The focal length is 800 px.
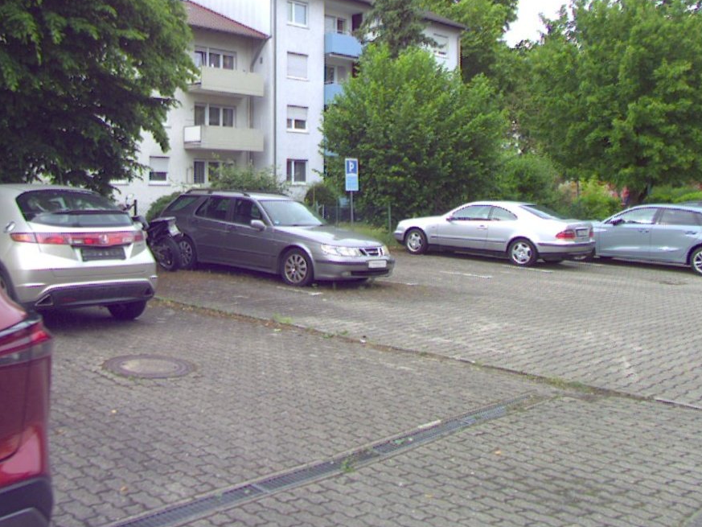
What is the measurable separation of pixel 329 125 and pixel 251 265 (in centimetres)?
1033

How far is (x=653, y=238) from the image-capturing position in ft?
64.2

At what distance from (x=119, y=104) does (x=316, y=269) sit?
4324 mm

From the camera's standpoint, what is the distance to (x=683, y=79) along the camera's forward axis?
32.6 meters

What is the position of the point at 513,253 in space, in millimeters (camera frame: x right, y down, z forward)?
(3495, -249, 18962)

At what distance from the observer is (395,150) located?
21.5 m

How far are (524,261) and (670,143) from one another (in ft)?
57.4

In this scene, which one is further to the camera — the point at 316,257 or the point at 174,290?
the point at 316,257

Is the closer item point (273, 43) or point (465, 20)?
point (273, 43)

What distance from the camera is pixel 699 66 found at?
110ft

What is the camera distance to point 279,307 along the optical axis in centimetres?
1047

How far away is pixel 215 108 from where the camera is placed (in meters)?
40.6

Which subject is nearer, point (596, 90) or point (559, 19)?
point (596, 90)

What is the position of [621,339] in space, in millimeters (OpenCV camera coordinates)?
(2776, 753, 9363)

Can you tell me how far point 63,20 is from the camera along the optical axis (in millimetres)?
10646

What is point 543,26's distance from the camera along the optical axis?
1516 inches

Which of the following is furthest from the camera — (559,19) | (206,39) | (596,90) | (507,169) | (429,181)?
(206,39)

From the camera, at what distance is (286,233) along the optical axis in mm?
13074

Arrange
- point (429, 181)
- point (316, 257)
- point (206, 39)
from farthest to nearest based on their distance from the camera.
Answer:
point (206, 39), point (429, 181), point (316, 257)

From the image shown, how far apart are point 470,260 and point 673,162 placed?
58.5ft

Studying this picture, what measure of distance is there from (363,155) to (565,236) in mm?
6428

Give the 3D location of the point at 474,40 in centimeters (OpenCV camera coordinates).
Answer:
(990, -1763, 6790)

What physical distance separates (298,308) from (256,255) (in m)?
3.13
